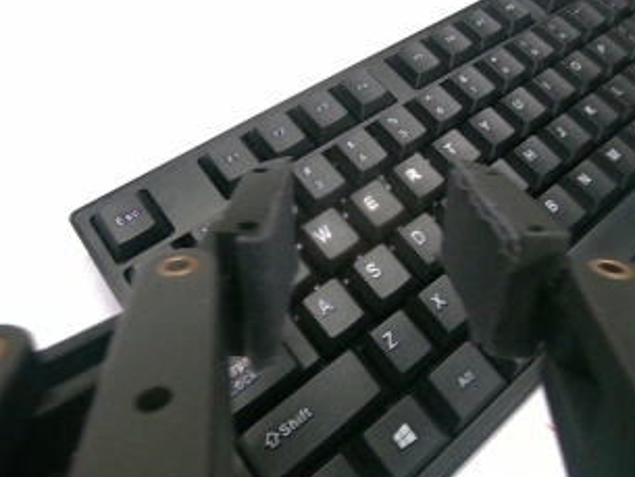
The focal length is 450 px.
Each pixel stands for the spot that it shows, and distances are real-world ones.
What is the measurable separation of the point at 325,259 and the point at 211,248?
58 mm

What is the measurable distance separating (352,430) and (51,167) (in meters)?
0.14

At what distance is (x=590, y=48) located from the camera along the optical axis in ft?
0.61

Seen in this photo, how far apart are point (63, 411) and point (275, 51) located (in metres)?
0.18

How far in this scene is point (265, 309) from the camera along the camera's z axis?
85 mm

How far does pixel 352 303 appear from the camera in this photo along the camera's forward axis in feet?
0.43

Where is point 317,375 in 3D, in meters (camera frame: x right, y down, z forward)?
(0.000, 0.037, 0.122)

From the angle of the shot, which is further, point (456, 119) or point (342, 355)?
point (456, 119)

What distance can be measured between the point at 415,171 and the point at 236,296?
0.09 metres

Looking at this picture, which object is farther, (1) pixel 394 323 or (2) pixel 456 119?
(2) pixel 456 119

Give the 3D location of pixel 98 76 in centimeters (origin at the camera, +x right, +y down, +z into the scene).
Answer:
(-9.0, -6.7, 19.0)

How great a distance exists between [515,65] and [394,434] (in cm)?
14.7

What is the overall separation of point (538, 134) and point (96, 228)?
0.16 m

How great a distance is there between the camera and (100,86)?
0.616 ft

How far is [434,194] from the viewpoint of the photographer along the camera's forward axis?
5.94 inches

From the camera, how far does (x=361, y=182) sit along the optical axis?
0.15 meters

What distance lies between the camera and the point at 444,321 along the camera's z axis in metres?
0.13

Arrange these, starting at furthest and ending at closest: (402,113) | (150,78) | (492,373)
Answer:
(150,78) > (402,113) > (492,373)

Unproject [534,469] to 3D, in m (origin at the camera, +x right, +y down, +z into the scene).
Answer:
(0.065, 0.069, 0.130)

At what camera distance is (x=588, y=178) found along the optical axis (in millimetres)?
156

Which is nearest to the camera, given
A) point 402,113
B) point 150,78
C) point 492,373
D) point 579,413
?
point 579,413

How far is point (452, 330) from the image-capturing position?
0.424 ft

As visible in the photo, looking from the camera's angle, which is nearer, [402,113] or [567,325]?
[567,325]
